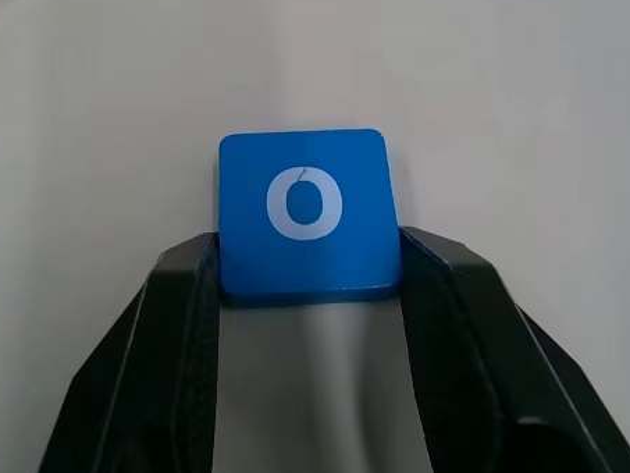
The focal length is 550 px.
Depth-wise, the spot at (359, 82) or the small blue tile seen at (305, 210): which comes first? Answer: small blue tile seen at (305, 210)
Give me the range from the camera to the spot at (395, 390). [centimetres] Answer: 9.8
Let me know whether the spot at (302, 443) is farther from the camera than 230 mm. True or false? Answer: False
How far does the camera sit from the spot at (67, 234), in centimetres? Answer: 10.6
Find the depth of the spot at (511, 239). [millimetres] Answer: 112
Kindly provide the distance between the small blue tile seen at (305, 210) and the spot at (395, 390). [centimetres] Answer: 3.5
